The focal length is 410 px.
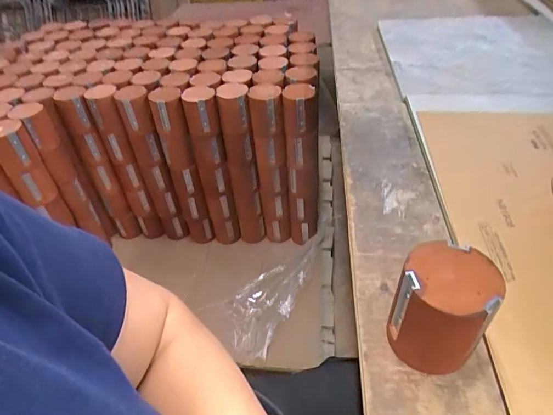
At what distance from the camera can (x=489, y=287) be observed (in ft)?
1.060

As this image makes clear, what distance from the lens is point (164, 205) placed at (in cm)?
111.0

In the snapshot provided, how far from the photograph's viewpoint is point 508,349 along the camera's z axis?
1.226 ft

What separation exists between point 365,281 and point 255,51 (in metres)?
0.602

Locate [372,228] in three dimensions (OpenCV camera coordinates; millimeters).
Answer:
(119, 26, 507)

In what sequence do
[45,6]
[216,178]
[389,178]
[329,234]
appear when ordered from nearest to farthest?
1. [389,178]
2. [45,6]
3. [216,178]
4. [329,234]

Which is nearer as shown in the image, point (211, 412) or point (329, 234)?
point (211, 412)

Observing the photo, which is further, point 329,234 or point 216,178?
point 329,234

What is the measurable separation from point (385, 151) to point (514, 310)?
28.0cm

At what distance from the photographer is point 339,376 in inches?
18.54

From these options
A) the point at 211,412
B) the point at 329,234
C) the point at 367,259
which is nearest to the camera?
the point at 211,412

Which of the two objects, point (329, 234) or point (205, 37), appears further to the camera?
point (329, 234)

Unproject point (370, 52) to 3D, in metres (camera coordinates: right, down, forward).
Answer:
(0.181, -0.298, 0.783)

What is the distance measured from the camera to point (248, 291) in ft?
3.419

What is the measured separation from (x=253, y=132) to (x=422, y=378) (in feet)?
1.983

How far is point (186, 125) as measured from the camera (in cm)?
90.8

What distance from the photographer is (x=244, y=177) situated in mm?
983

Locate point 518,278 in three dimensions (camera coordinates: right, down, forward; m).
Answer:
(0.252, 0.073, 0.423)

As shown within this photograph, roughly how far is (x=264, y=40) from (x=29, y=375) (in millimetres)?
828

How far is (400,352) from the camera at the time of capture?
37.8 centimetres

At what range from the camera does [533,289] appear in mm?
416

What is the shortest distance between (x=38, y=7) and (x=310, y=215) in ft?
2.355

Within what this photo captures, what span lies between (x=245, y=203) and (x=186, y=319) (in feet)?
2.526
